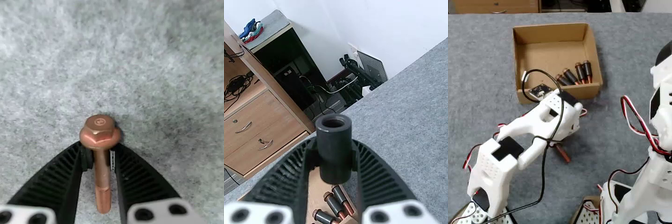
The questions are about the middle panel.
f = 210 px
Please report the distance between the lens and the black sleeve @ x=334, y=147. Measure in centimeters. 11.4 cm
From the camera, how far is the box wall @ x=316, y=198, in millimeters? 424 mm
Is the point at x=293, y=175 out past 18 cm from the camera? no
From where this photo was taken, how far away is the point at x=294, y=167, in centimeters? 10.2 cm
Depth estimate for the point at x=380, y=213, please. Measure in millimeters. 78 mm
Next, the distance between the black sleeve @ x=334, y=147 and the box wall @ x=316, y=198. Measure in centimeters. 34.7 cm
